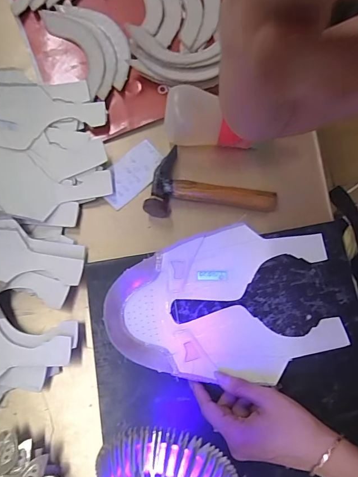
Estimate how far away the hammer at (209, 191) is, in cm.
44.8
